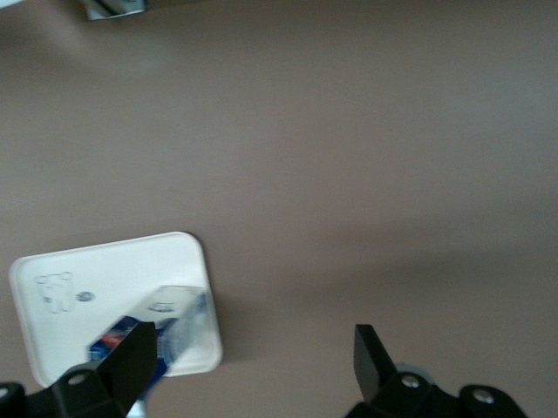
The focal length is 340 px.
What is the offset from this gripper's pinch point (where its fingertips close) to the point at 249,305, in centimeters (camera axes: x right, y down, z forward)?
(-3.7, 8.4, 34.8)

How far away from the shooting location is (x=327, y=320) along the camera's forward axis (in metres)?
0.504

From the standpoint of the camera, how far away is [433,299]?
1.600ft

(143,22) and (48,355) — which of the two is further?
(48,355)

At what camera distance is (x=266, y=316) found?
51.1 cm

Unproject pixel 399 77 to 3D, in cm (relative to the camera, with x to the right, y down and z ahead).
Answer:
(16.4, -18.4, 46.3)

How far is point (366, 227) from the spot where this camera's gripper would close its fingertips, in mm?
351

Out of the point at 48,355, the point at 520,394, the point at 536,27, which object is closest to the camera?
the point at 536,27

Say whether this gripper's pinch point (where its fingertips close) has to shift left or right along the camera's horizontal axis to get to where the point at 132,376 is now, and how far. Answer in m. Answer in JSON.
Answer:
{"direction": "left", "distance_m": 0.045}

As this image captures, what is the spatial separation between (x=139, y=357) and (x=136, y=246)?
1.365ft

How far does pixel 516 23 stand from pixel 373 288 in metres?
0.408

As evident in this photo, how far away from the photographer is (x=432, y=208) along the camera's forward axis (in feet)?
1.562

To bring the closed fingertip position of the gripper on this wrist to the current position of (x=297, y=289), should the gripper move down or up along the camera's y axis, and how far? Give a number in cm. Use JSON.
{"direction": "down", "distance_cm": 5.8}

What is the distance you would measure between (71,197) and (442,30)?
59.2 centimetres

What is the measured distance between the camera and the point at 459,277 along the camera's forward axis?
18.97 inches

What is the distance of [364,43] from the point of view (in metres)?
0.463

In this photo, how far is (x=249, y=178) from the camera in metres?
0.493

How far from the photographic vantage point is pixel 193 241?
50.1cm

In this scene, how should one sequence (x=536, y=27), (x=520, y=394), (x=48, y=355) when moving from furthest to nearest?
(x=48, y=355), (x=520, y=394), (x=536, y=27)

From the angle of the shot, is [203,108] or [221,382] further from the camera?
[221,382]

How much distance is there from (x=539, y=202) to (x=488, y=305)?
0.160m

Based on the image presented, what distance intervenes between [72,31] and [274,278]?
0.472 m

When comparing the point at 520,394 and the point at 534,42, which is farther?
the point at 520,394

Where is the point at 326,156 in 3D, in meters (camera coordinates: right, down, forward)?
(0.064, -0.077, 0.481)

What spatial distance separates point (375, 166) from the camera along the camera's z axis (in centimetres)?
47.7

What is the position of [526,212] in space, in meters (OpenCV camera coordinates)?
(0.342, 0.004, 0.466)

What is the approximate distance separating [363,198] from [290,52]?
0.229 meters
